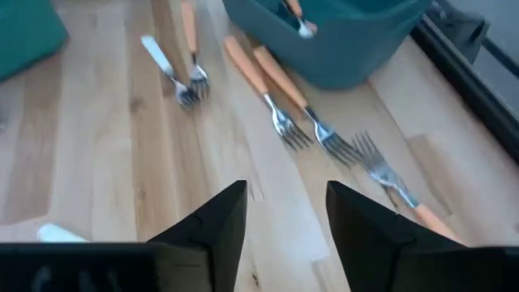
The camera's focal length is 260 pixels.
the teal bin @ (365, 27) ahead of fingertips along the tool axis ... 17 cm
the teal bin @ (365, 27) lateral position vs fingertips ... Right 9 cm
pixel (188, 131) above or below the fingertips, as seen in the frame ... Above
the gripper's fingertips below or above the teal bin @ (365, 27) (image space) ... Below
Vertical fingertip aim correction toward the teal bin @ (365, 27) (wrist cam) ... Up
